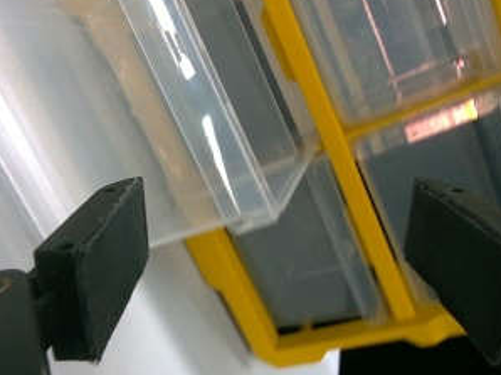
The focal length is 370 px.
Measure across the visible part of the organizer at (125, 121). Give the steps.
True size ≈ 12.0 cm
Edge pixels: (36, 152), (245, 33)
Size in pixels = √((245 - 36)² + (152 - 33)²) = 241 px
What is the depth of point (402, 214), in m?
0.212
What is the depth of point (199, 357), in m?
0.215
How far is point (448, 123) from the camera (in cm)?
18.9
